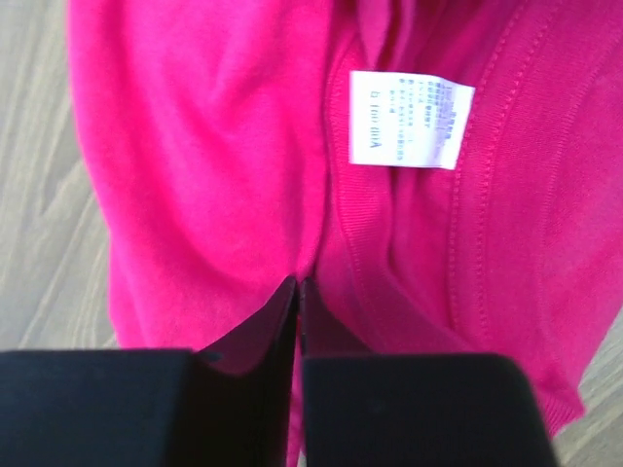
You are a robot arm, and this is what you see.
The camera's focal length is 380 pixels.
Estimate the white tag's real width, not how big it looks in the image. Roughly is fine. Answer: The breadth of the white tag is about 0.04 meters.
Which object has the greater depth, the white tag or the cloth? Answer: Of the white tag and the cloth, the camera is farther from the cloth.
